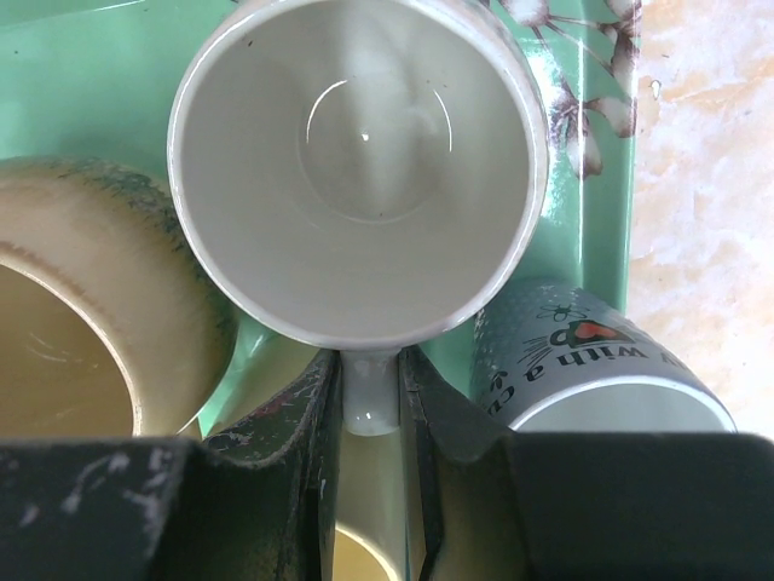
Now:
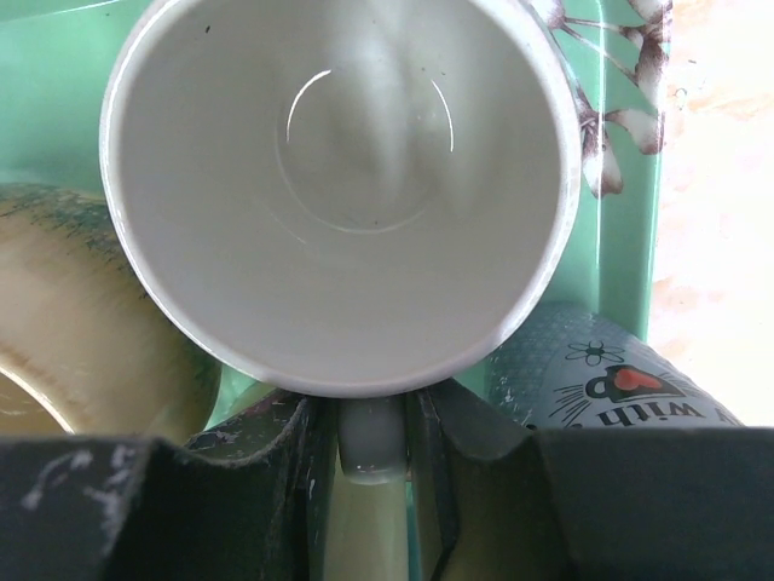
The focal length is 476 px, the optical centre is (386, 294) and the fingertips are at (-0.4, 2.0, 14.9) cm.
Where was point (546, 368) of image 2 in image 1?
[519, 326]
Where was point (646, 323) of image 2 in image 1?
[624, 297]
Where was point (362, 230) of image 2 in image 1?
[369, 221]
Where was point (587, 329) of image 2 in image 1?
[560, 295]
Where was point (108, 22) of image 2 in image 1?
[146, 17]
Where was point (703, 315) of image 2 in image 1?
[680, 291]
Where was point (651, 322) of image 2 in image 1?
[630, 296]
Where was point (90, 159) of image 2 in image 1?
[125, 137]
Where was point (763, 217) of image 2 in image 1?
[734, 200]
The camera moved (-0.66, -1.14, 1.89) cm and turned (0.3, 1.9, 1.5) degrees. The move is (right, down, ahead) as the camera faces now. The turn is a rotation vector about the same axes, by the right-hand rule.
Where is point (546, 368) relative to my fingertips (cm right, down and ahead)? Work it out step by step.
Match in image 1: (519, 326)
Lens distortion: small
Corrected for the turn = (519, 326) rotated by (-0.3, -1.9, -1.5) degrees = (503, 325)
Disparity in x = 503 - 546 = -43 px
Pixels from centre = 503 - 386 = 117 px
Depth = (focal length * move right - pixels from centre * move ahead) / disparity = (476 * (-0.66) - 117 * 1.89) / (-43) = (-314.16 - 221.13) / (-43) = -535.29 / (-43) = 12.4 cm
Right of the camera = (x - centre x) * depth / focal length = (546 - 386) * 12.4 / 476 = 4.2 cm
Down from the camera = (y - centre y) * depth / focal length = (368 - 294) * 12.4 / 476 = 1.9 cm
From the fingertips = (right, down, depth) - fingertips = (4.2, 1.9, 12.4) - (-0.4, 2.0, 14.9) = (4.6, -0.1, -2.5) cm
Is that point where the fingertips would close? no
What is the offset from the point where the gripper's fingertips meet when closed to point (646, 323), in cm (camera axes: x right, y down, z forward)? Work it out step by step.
Match in image 1: (624, 297)
Lens distortion: small
Corrected for the turn = (624, 297) rotated by (-0.3, -1.9, -1.5) degrees = (605, 293)
Disparity in x = 605 - 646 = -41 px
Pixels from centre = 605 - 386 = 219 px
Depth = (focal length * move right - pixels from centre * move ahead) / disparity = (476 * (-0.66) - 219 * 1.89) / (-41) = (-314.16 - 413.91) / (-41) = -728.07 / (-41) = 17.8 cm
Right of the camera = (x - centre x) * depth / focal length = (646 - 386) * 17.8 / 476 = 9.7 cm
Down from the camera = (y - centre y) * depth / focal length = (323 - 294) * 17.8 / 476 = 1.1 cm
From the fingertips = (right, down, depth) - fingertips = (9.7, 1.1, 17.8) - (-0.4, 2.0, 14.9) = (10.1, -0.9, 2.9) cm
Is that point where the fingertips would close? no
